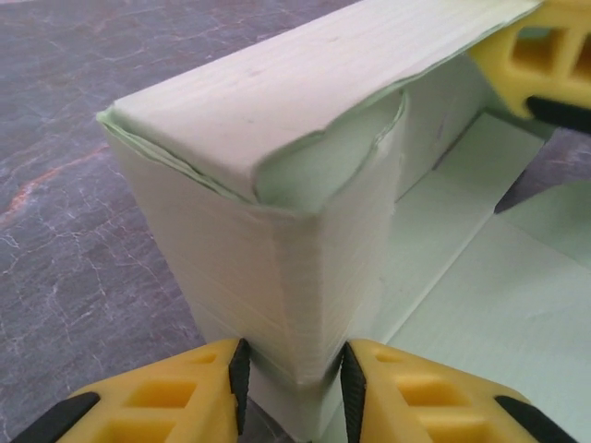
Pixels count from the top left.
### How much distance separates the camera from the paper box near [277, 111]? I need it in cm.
Maybe 5.8 centimetres.

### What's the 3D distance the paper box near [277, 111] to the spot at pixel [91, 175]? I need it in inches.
Looks like 6.7 inches.

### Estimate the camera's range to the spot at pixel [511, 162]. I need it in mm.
That's 203 millimetres.

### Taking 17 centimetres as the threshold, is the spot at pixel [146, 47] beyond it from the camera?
yes

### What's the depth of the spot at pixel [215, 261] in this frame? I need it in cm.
The spot at pixel [215, 261] sits about 7.4 centimetres away.

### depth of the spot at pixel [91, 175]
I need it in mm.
Around 192 millimetres.

